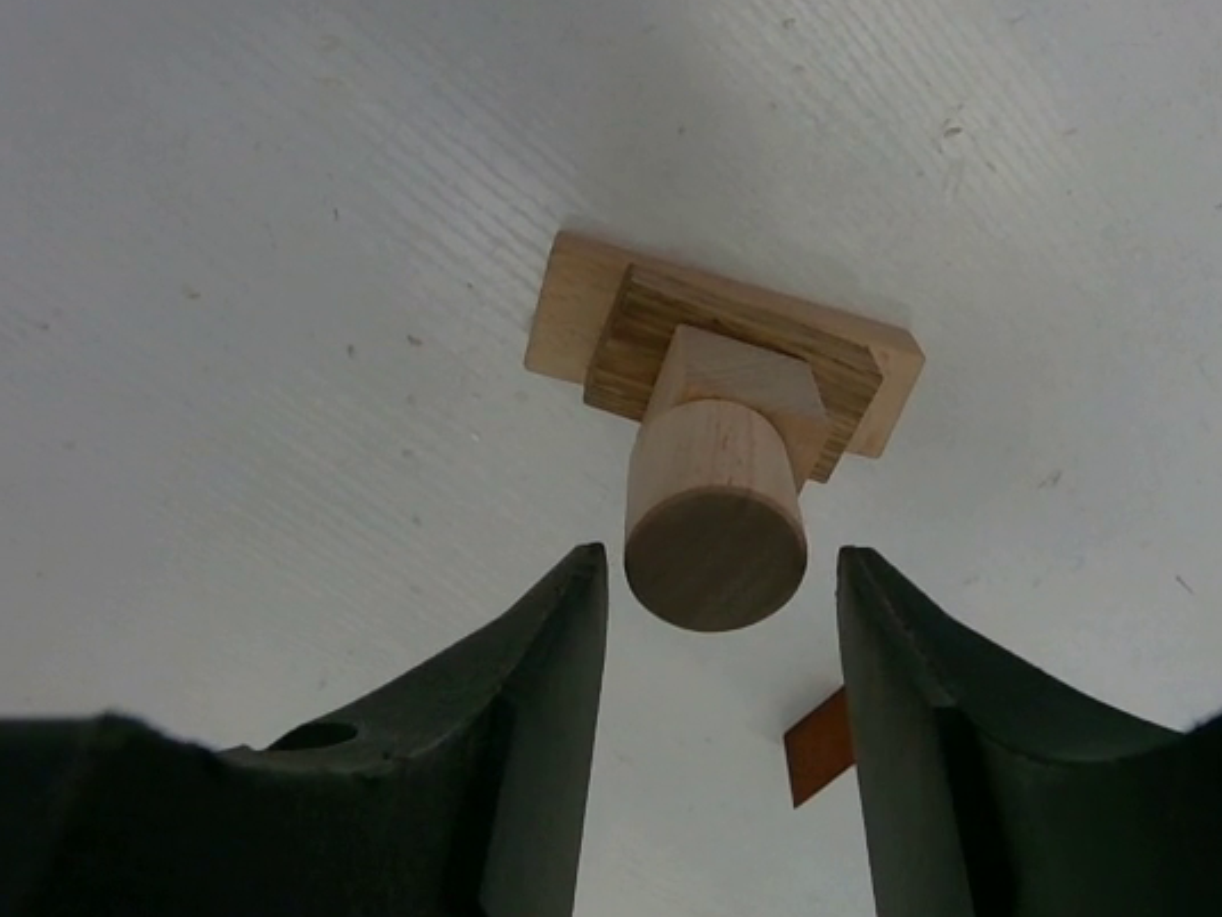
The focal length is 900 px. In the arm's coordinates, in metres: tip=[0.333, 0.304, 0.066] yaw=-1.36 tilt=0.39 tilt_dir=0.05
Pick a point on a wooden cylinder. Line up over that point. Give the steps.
Wooden cylinder: pixel (712, 523)
Going straight down, the gripper lands at: (730, 541)
Offset right in the picture ≈ -0.004 m
Offset up in the picture ≈ 0.010 m
Picture right, in the arm's axes = (cos(yaw), sin(yaw)) = (cos(-1.36), sin(-1.36)) = (0.209, -0.978)
Picture up, in the arm's axes = (-sin(yaw), cos(yaw)) = (0.978, 0.209)
Move = offset right · picture right + offset up · picture up = -0.004 · (0.209, -0.978) + 0.010 · (0.978, 0.209) = (0.009, 0.006) m
Goal = tip + move = (0.333, 0.304) + (0.009, 0.006) = (0.342, 0.310) m
Distance to move = √(0.009² + 0.006²) = 0.011 m
Lined up before the move (within 0.02 m)? 0.011 < 0.02, so yes
